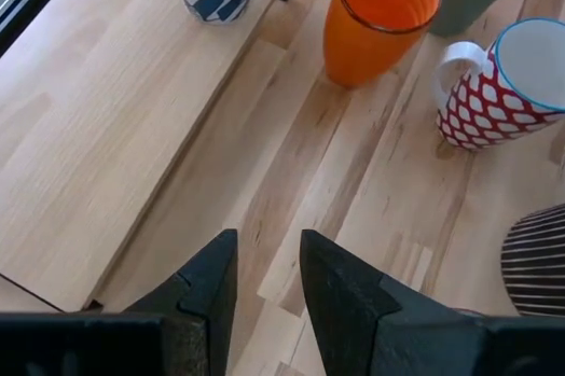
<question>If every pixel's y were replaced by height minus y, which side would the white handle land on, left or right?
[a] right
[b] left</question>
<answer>a</answer>
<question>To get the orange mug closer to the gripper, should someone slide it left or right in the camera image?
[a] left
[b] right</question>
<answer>a</answer>
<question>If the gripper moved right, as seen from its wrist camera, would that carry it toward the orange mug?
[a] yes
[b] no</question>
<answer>a</answer>
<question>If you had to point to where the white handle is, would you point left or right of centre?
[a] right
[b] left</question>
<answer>a</answer>
